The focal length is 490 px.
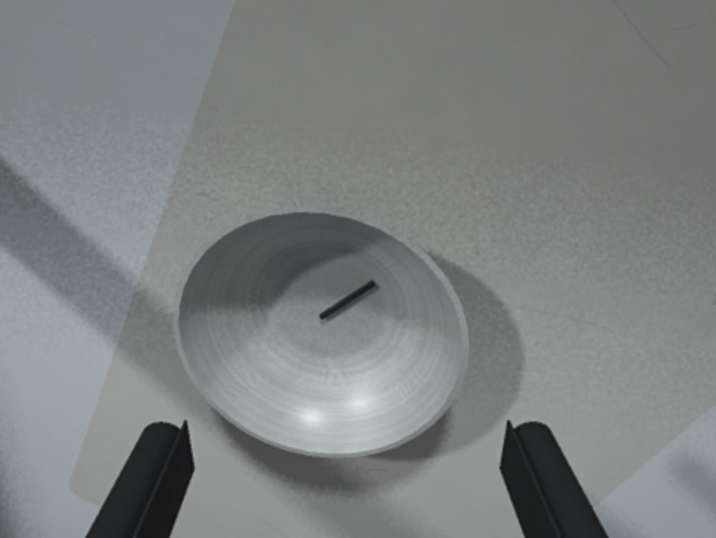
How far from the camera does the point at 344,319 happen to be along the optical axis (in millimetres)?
262

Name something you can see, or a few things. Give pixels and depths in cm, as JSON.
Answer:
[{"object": "bowl", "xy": [308, 359], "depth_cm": 27.6}]

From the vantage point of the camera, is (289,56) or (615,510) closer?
(289,56)

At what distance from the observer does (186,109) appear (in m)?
0.227

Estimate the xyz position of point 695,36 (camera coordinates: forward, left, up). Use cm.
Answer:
(19.2, -13.2, 9.1)

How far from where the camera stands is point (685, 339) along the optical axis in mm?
250

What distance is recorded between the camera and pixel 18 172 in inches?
9.86

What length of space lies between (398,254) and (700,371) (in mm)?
171

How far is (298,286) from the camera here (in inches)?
10.10

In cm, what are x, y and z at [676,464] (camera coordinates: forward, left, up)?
(28.5, -18.3, -11.2)

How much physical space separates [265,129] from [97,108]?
82 millimetres

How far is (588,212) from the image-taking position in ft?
0.745

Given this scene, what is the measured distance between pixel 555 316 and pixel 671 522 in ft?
0.553

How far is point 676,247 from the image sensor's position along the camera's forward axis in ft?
0.753

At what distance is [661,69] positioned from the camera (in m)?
0.198

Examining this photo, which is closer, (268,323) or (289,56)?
(289,56)

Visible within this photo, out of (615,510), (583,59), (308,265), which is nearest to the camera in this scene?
(583,59)

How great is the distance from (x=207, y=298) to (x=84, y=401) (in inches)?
5.73
